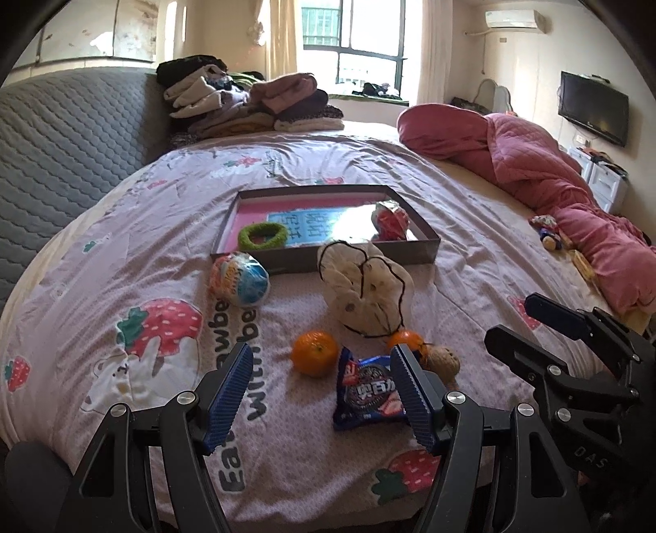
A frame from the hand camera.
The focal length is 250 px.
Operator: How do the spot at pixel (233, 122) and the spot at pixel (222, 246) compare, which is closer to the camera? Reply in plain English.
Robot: For the spot at pixel (233, 122) versus the spot at pixel (222, 246), closer to the camera is the spot at pixel (222, 246).
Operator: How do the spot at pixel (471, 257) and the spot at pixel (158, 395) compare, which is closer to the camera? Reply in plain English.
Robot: For the spot at pixel (471, 257) versus the spot at pixel (158, 395), closer to the camera is the spot at pixel (158, 395).
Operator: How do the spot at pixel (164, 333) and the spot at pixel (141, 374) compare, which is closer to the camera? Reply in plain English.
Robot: For the spot at pixel (164, 333) versus the spot at pixel (141, 374), closer to the camera is the spot at pixel (141, 374).
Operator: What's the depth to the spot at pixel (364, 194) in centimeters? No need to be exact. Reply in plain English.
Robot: The z-distance from the camera to the spot at pixel (364, 194) is 49 cm.
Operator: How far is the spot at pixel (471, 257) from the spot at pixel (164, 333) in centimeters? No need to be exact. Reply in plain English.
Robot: Taking depth into account, the spot at pixel (471, 257) and the spot at pixel (164, 333) are 43 cm apart.
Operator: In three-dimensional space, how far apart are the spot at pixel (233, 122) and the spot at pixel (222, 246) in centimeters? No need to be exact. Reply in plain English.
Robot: In the real scene, the spot at pixel (233, 122) and the spot at pixel (222, 246) are separated by 119 cm, point to point.
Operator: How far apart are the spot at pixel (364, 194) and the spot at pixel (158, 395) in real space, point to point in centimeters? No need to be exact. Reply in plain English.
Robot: Going straight from the spot at pixel (364, 194) to the spot at pixel (158, 395) covers 48 cm.
